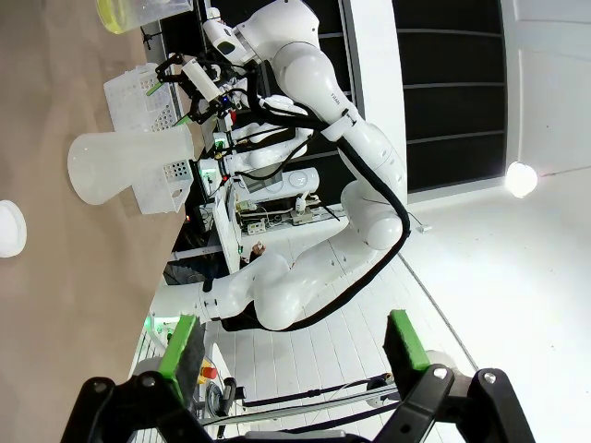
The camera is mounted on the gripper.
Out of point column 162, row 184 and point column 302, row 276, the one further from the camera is point column 302, row 276.
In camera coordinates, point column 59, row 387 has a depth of 10.1 in.
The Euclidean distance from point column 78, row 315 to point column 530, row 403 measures 119.0 in.
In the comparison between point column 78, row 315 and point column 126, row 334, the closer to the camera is point column 78, row 315.
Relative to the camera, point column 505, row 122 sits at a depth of 188.0 in.
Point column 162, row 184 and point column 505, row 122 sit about 235.8 in from each other.
